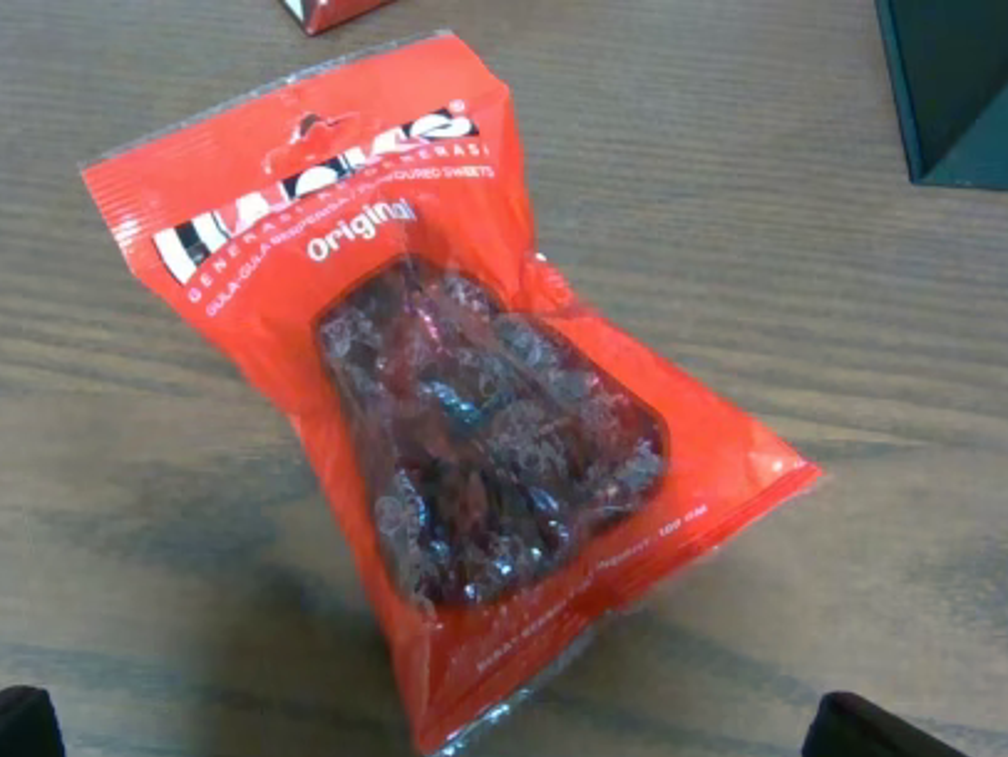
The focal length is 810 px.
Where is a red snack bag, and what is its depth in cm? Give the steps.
Location: (537, 467)
Endpoints: (241, 102), (619, 610)
Size in pixels = sqrt((619 - 241)**2 + (610 - 102)**2) = 633 px
True size ~ 15.3 cm
Depth = focal length * true size / size in pixels = 810 * 15.3 / 633 = 19.6 cm
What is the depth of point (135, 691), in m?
0.19
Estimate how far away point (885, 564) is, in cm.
20.8
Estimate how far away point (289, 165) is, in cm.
19.3
